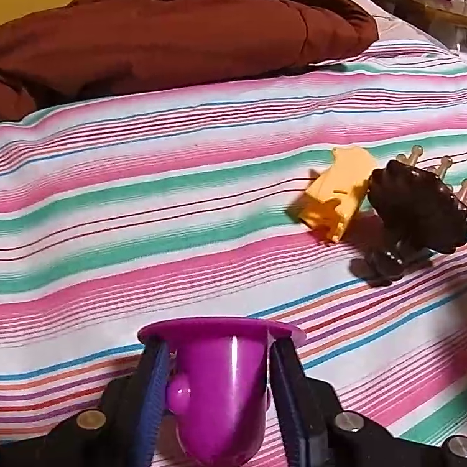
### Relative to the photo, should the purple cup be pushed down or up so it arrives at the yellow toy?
up

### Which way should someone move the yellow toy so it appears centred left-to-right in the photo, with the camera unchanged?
left

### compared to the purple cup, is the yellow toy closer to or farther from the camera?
farther

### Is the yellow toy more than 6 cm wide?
no

